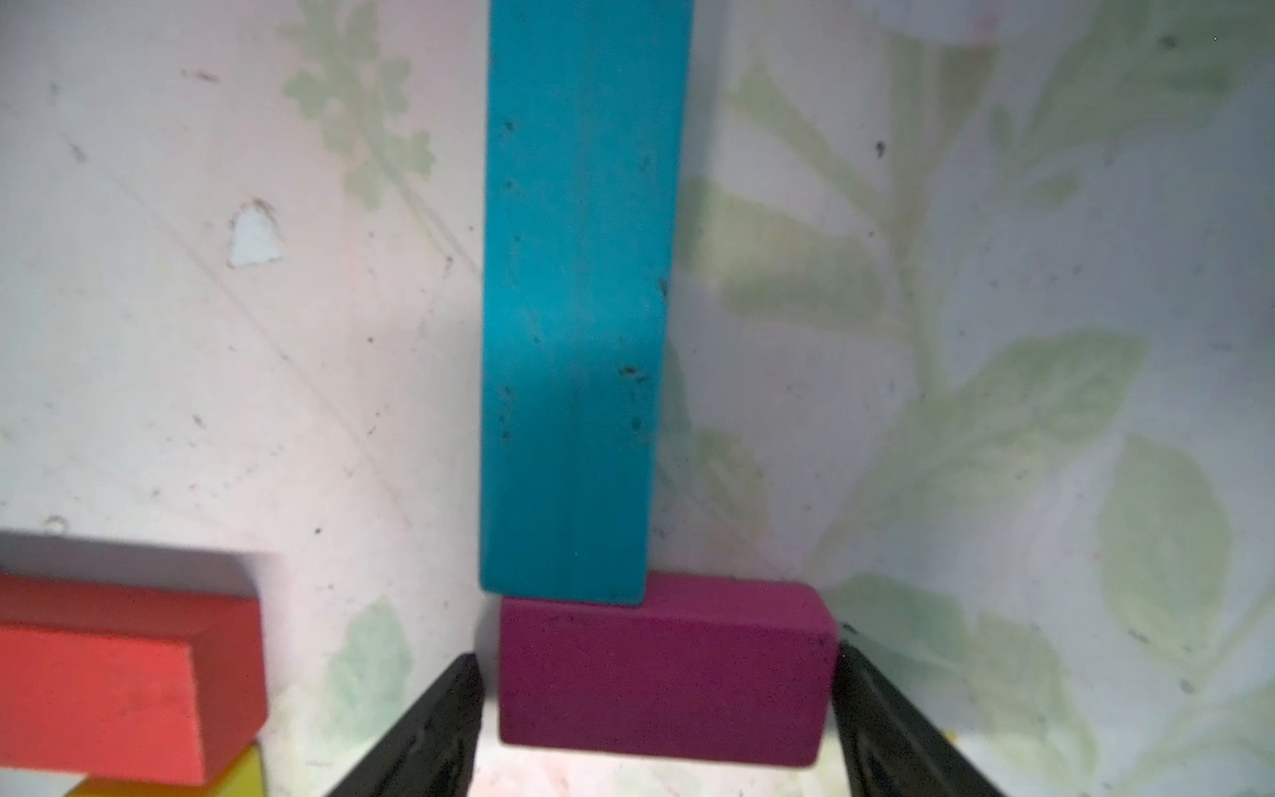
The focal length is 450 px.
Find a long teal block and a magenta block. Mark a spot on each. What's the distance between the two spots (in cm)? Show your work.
Long teal block: pixel (586, 84), depth ≈ 6.5 cm
Magenta block: pixel (697, 673), depth ≈ 8.0 cm
Offset across the image ≈ 9.0 cm
Depth offset = 8.0 - 6.5 = 1.5 cm
Distance = sqrt(offset across the image^2 + depth offset^2) = sqrt(9.0^2 + 1.5^2) = 9.1 cm
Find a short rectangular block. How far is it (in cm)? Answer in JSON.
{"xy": [130, 668], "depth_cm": 8.2}
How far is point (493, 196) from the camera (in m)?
0.068
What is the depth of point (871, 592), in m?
0.092
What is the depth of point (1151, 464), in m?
0.087
